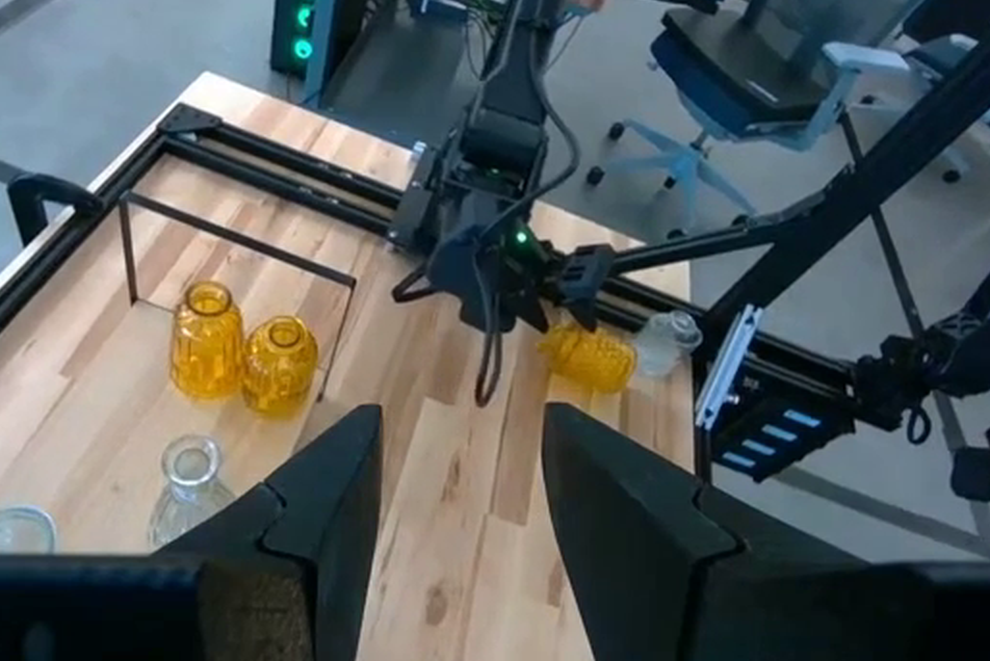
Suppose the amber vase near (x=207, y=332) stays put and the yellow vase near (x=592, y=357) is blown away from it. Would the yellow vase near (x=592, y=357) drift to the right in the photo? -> yes
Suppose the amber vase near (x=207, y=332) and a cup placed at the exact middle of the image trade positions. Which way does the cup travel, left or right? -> left
